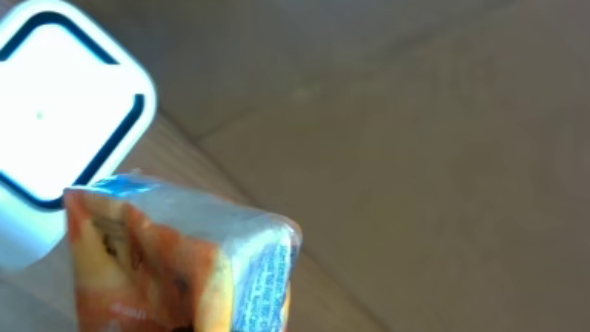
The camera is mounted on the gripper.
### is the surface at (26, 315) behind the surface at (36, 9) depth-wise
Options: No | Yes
Yes

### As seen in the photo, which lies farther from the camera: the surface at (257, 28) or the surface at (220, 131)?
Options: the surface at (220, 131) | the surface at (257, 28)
the surface at (220, 131)

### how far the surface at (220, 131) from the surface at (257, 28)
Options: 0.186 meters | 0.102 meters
0.102 meters

